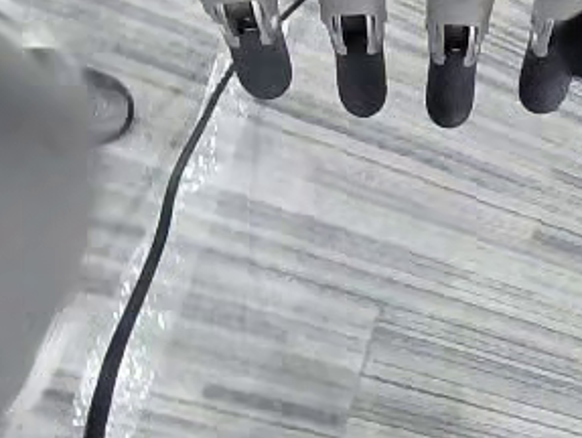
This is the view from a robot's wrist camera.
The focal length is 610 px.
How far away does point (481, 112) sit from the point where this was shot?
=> 59.8 centimetres
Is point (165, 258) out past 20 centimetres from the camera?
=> yep
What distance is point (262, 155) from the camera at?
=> 58.3 centimetres
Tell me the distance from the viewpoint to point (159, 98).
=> 56.7 centimetres
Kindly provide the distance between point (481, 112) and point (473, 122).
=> 1.4 centimetres
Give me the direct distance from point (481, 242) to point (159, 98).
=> 33.6 centimetres
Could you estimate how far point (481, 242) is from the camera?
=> 60.6 centimetres
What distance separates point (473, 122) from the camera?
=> 59.8 centimetres
